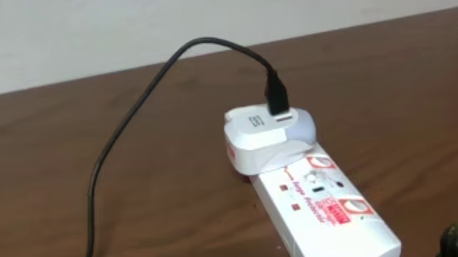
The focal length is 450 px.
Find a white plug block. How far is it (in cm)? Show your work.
Location: (341, 243)
Edges: (284, 244), (365, 201)
Size in pixels = √((365 − 284)² + (244 − 201)²) = 92 px
Actual size ≈ 6.3 cm
Distance = focal length × actual size / size in pixels = 450 × 6.3 / 92 = 30.8 cm
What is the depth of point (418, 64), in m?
0.53
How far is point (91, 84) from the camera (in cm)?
59.8
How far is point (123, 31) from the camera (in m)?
0.59
